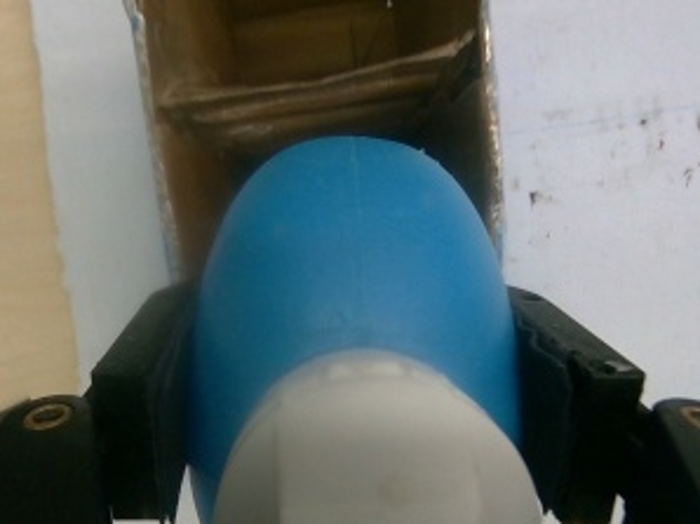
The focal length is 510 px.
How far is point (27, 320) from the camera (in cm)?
36.3
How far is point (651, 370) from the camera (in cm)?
31.3
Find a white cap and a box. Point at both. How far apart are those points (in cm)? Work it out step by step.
White cap: at (377, 475), depth ~ 5.2 cm
Box: at (271, 74), depth ~ 31.2 cm
Offset across the image ~ 14.9 cm
Depth offset = 31.2 - 5.2 = 26.0 cm
Distance = sqrt(offset across the image**2 + depth offset**2) = sqrt(14.9**2 + 26.0**2) = 30.0 cm
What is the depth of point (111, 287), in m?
0.344
